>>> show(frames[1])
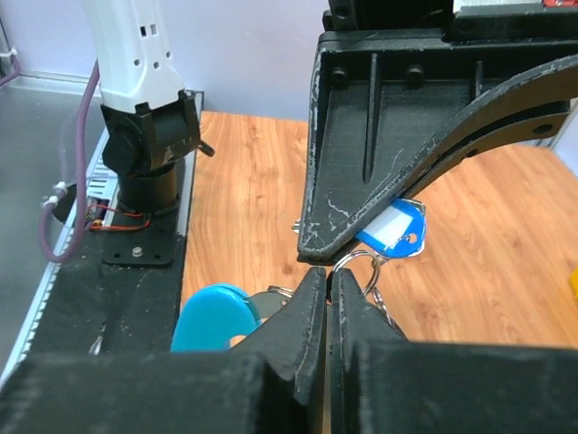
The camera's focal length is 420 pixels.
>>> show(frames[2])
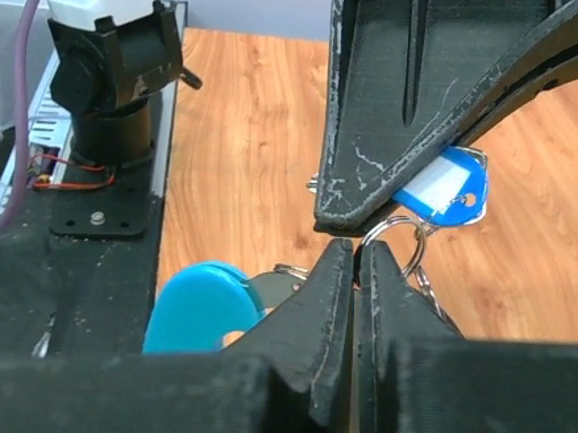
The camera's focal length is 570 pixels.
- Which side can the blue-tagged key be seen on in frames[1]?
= right
